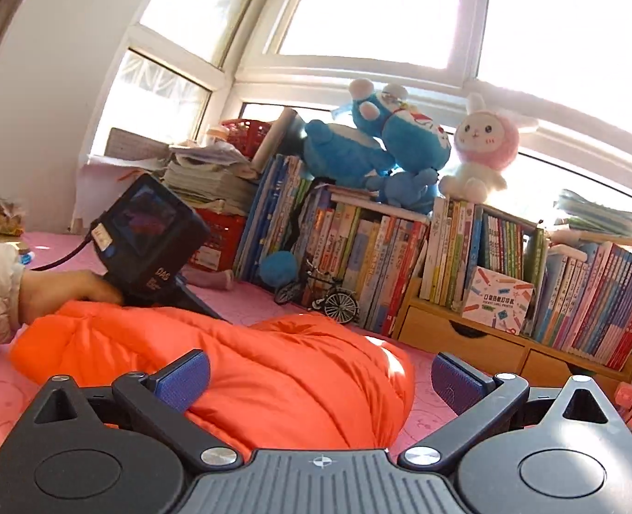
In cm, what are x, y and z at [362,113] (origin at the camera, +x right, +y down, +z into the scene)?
(9.2, -29.2, 66.1)

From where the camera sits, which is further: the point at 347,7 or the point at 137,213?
the point at 347,7

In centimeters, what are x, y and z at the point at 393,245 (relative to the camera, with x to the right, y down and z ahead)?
(15.2, -2.3, 67.4)

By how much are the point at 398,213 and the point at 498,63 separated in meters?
0.54

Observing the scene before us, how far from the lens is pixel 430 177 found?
2.114 ft

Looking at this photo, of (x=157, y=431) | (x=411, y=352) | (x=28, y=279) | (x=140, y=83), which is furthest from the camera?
(x=140, y=83)

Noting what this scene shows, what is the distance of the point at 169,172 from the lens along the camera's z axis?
785 mm

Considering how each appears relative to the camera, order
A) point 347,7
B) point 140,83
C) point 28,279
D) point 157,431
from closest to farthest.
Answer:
point 157,431, point 28,279, point 140,83, point 347,7

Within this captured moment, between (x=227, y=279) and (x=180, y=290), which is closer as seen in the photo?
(x=180, y=290)

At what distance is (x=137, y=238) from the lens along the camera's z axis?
0.24 meters

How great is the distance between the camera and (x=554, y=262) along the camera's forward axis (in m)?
0.55

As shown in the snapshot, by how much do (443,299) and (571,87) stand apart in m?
0.67

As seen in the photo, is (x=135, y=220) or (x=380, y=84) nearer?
(x=135, y=220)

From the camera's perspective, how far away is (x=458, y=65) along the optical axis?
73.5 cm

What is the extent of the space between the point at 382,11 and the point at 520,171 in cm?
63.6

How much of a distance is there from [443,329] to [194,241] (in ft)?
1.59

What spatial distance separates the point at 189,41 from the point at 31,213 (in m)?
0.68

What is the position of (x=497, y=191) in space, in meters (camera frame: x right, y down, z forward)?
(0.368, -0.136, 0.634)

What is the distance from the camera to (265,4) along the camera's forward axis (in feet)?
3.25

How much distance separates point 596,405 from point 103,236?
0.31 meters

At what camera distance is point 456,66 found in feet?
2.42

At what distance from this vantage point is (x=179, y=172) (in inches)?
30.28

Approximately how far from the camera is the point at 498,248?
0.62 meters
